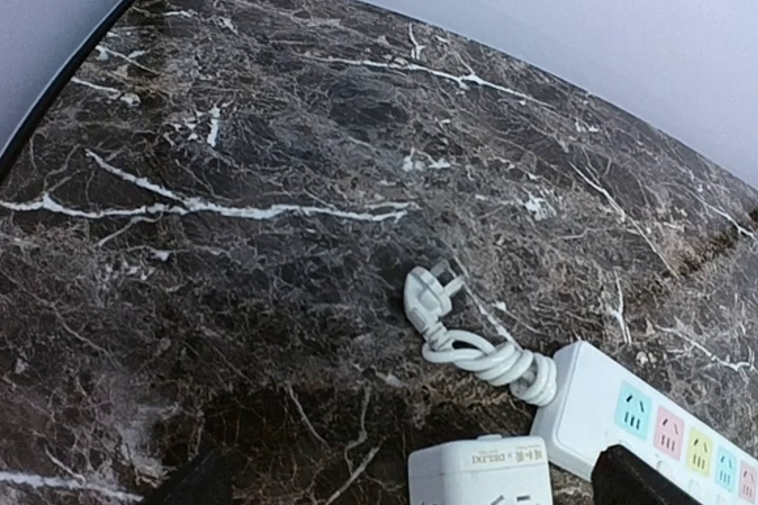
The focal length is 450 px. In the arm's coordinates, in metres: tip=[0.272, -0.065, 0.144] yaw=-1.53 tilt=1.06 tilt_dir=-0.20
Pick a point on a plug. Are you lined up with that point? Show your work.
Plug: at (481, 492)
Going straight down, the gripper lands at: (309, 492)
Gap right in the image: about 0.065 m
Gap up in the image: about -0.001 m
Image right, in the arm's axes = (cos(yaw), sin(yaw)) = (cos(-1.53), sin(-1.53)) = (0.041, -0.999)
Image up, in the arm's axes = (-sin(yaw), cos(yaw)) = (0.999, 0.041)
Move = gap right * image right + gap up * image up = 0.065 * (0.041, -0.999) + (-0.001) * (0.999, 0.041) = (0.002, -0.065) m
Target = tip + move = (0.272, -0.065) + (0.002, -0.065) = (0.274, -0.130) m
Length of the move = sqrt(0.002^2 + (-0.065)^2) = 0.065 m
Lined up (within 0.02 m)? 0.065 >= 0.02, so no
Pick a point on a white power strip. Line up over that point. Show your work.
White power strip: at (604, 407)
Going straight down, the gripper lands at: (309, 492)
Gap right in the image: about 0.176 m
Gap up in the image: about 0.048 m
Image right, in the arm's axes = (cos(yaw), sin(yaw)) = (cos(-1.53), sin(-1.53)) = (0.041, -0.999)
Image up, in the arm's axes = (-sin(yaw), cos(yaw)) = (0.999, 0.041)
Move = gap right * image right + gap up * image up = 0.176 * (0.041, -0.999) + 0.048 * (0.999, 0.041) = (0.055, -0.174) m
Target = tip + move = (0.272, -0.065) + (0.055, -0.174) = (0.327, -0.239) m
Length of the move = sqrt(0.055^2 + (-0.174)^2) = 0.182 m
Lined up before moving (within 0.02 m)? 0.182 >= 0.02, so no
